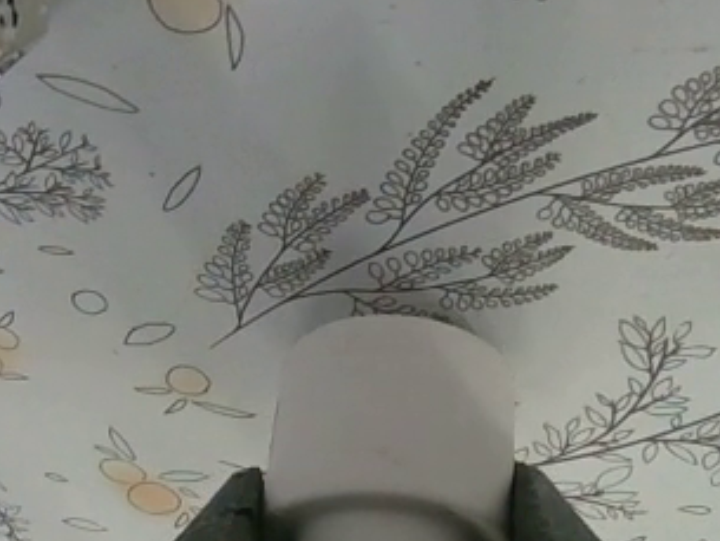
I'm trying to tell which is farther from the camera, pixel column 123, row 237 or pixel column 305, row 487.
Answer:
pixel column 123, row 237
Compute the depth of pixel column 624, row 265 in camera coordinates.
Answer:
13.5 centimetres
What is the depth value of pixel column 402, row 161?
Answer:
13.1 centimetres
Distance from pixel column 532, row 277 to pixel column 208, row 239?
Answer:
5.0 centimetres
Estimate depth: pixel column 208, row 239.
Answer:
14.7 centimetres
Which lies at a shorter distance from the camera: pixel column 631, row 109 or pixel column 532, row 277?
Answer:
pixel column 631, row 109
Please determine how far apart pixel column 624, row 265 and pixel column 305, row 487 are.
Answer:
5.6 centimetres
